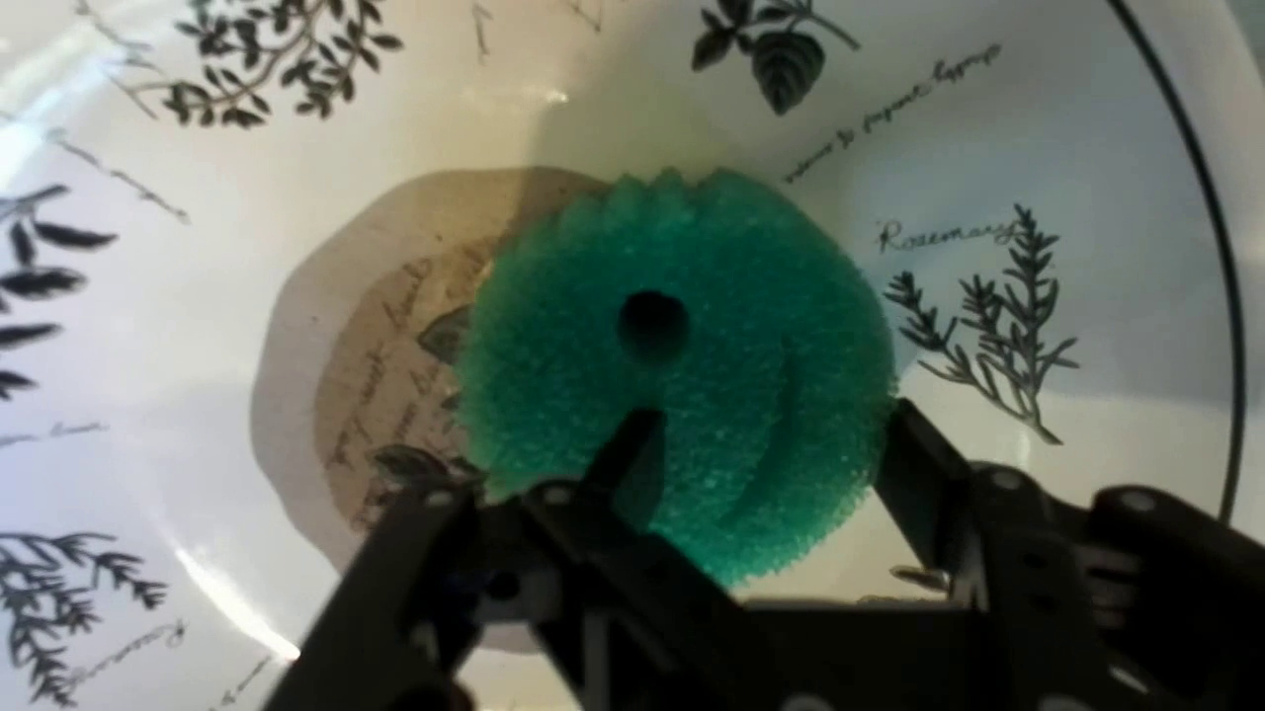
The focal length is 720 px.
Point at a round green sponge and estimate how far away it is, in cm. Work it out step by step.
Position in the image: (678, 302)
Opposite edges: (485, 283), (881, 438)
Size in the image = sqrt((881 - 485)^2 + (438 - 283)^2) = 425 px
Real size: about 9.2 cm
Distance = focal length * real size / size in the image = 720 * 9.2 / 425 = 15.6 cm
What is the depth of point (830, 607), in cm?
9.7
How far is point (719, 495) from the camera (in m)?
0.15
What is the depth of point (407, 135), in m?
0.17
